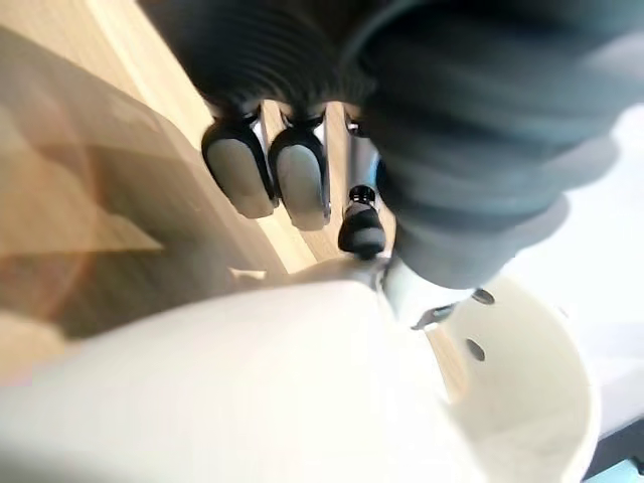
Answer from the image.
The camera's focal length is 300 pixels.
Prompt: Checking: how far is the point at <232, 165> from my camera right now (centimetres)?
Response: About 7.7 centimetres.

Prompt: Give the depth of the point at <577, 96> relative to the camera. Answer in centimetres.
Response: About 3.6 centimetres.

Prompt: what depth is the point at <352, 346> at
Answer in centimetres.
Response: About 6.9 centimetres.

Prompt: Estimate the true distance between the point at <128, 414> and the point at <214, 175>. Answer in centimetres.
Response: About 5.5 centimetres.

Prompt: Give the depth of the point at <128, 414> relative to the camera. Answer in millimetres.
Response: About 54 millimetres.

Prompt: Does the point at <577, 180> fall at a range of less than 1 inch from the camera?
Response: No.

